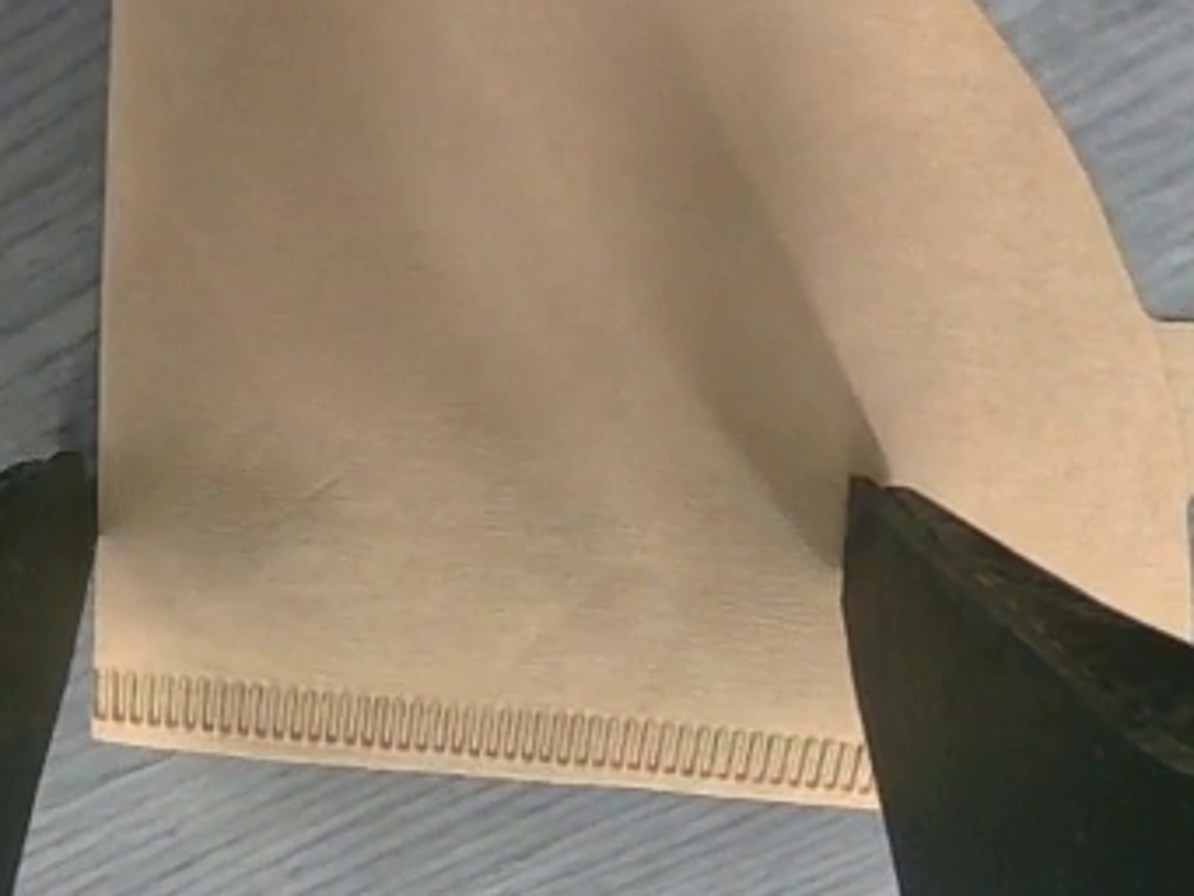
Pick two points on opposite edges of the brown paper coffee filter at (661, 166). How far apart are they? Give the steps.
True size ≈ 9.1 cm
Opposite edges: (109, 144), (1086, 184)
Size in pixels = √((1086 - 109)² + (184 - 144)²) = 978 px
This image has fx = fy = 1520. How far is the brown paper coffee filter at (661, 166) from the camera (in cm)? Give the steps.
Distance from the camera = focal length × true size / size in pixels = 1520 × 9.1 / 978 = 14.1 cm
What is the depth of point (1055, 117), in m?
0.14
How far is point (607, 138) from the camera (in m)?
0.14
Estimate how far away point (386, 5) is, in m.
0.14
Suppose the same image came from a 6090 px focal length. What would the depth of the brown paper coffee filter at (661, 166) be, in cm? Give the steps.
Distance from the camera = focal length × true size / size in pixels = 6090 × 9.1 / 978 = 56.7 cm
